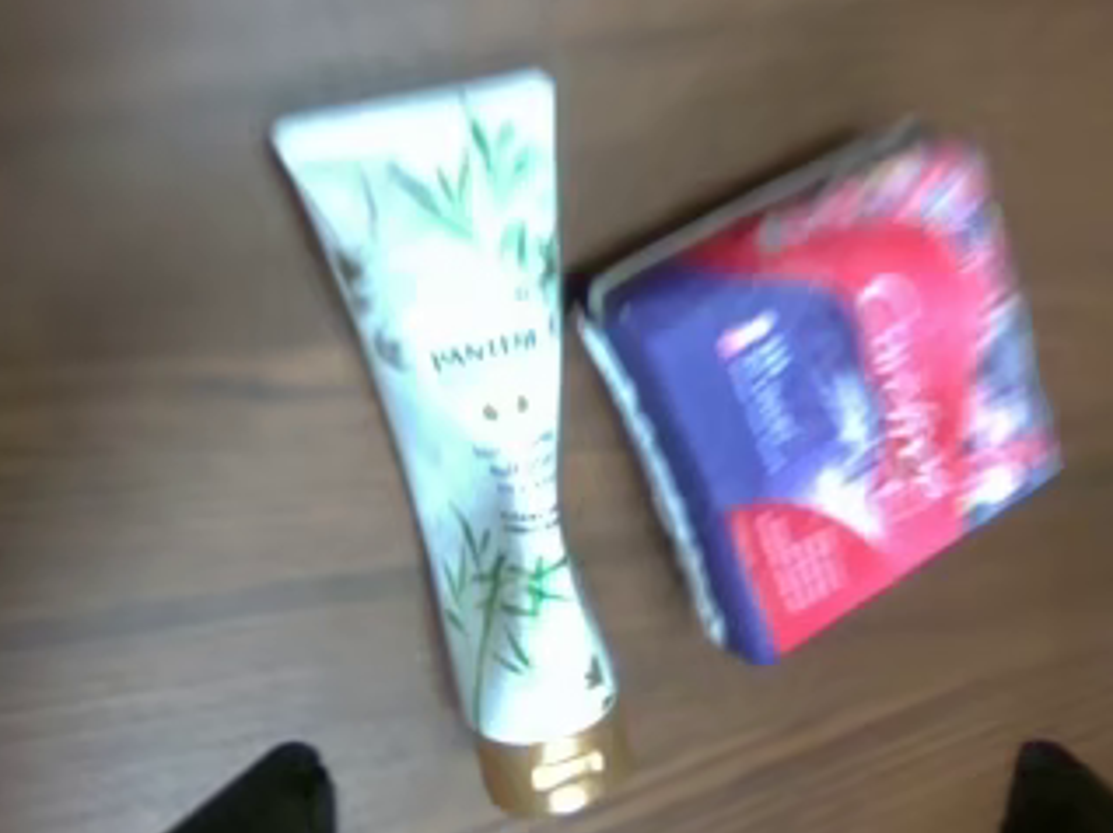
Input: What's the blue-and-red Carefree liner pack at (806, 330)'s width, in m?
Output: About 0.126 m
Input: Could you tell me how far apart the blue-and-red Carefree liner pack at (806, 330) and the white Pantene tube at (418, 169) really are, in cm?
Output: About 11.6 cm
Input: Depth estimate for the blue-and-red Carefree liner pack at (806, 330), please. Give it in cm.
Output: About 32.2 cm
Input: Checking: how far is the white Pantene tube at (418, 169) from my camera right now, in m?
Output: About 0.308 m
